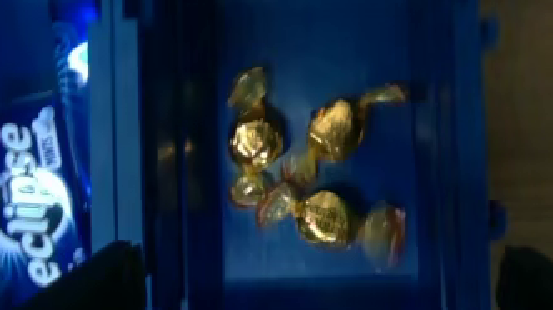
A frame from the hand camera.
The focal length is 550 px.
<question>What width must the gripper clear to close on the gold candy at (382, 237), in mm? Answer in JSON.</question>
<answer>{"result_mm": 18}</answer>
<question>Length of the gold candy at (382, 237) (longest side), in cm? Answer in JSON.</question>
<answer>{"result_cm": 2.6}</answer>
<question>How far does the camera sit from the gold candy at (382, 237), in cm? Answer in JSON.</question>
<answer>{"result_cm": 22.1}</answer>
